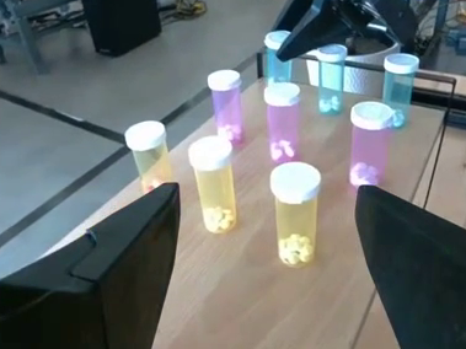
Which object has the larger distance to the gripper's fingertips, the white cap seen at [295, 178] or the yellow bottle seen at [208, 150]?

the yellow bottle

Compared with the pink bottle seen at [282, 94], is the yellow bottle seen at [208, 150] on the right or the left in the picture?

left

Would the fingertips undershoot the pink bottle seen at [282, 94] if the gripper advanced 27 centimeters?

no

